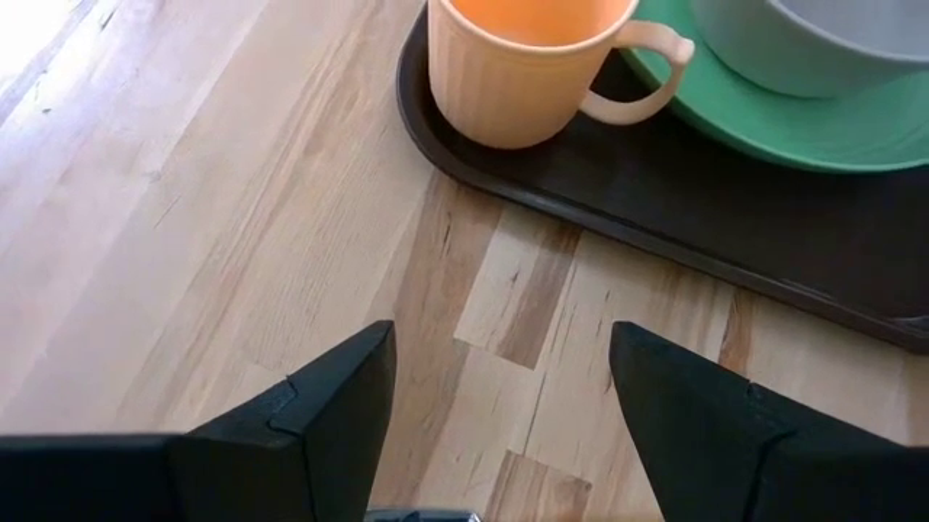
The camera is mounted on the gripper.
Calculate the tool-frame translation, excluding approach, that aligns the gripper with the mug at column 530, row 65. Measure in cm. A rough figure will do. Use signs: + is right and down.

(1, -7)

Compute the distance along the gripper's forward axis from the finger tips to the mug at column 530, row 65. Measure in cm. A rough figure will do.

10

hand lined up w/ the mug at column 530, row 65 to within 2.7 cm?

no

